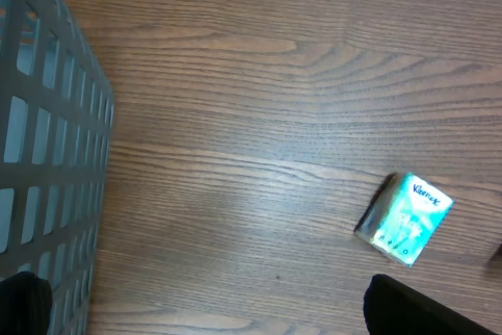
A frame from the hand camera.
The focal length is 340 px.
Would a 5 inches advance of the TCP along its approach vector fall short of the Kleenex pack located at x=405, y=214?
=> Yes.
How much lateral travel brings the tool tip in line with the Kleenex pack located at x=405, y=214?
=> 7.2 inches right.
